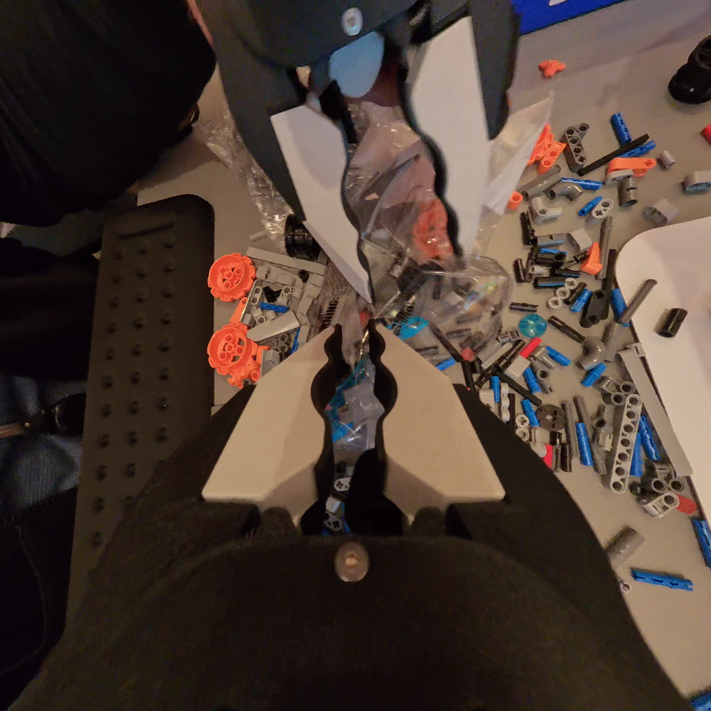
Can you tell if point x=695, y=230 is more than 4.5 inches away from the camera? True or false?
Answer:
true
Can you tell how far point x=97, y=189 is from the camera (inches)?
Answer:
10.3 inches from the camera.
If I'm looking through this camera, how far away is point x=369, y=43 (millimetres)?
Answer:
Looks like 110 millimetres.
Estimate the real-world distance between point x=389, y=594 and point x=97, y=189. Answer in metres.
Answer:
Roughly 0.366 metres in a straight line.
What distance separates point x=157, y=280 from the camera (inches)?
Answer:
The depth is 9.3 inches.
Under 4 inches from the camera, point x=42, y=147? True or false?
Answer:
false
